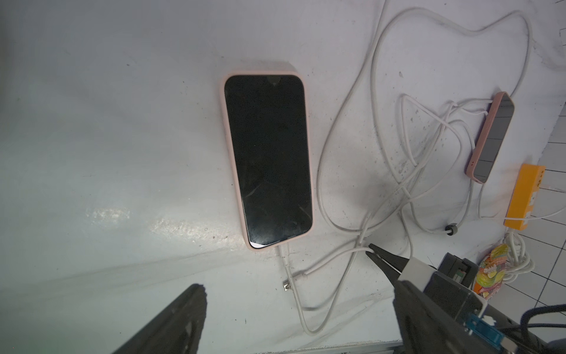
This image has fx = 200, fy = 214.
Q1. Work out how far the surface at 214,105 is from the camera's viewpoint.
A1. 6.2 in.

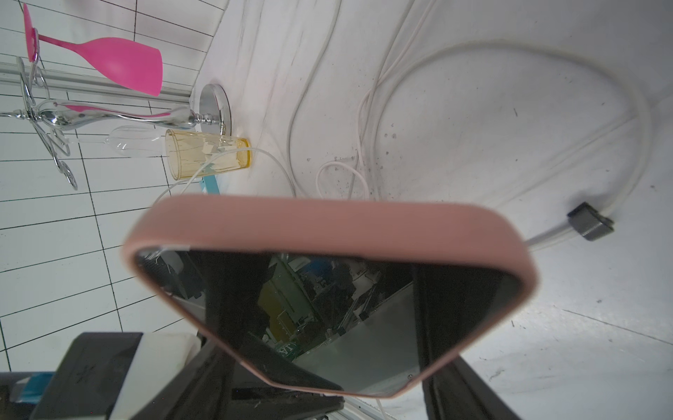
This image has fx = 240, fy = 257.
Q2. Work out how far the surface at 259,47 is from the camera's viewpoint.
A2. 16.2 in.

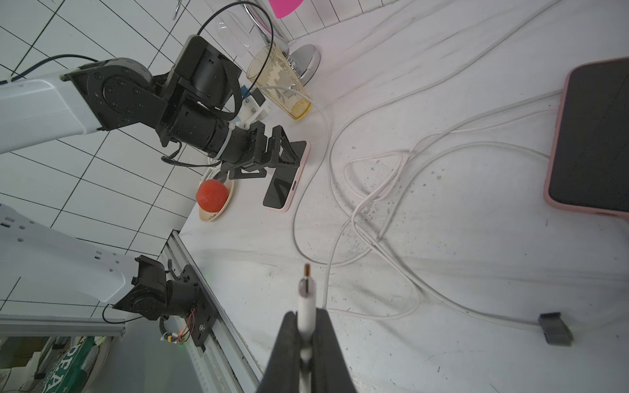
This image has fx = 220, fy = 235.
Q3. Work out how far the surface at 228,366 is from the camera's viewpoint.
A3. 14.7 in.

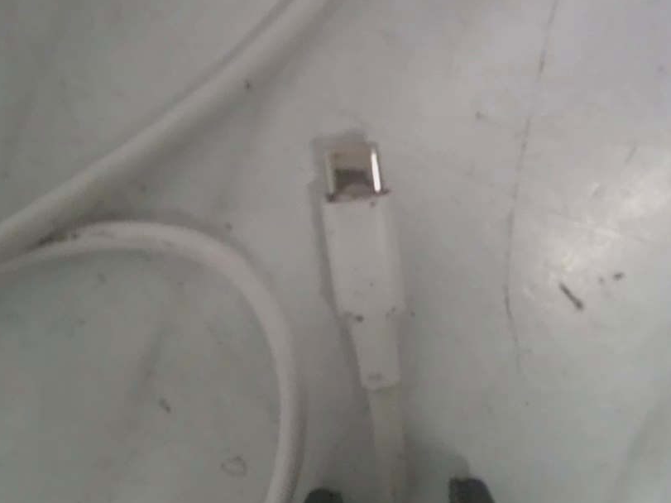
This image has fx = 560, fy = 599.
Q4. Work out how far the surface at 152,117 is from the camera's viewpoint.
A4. 3.1 in.

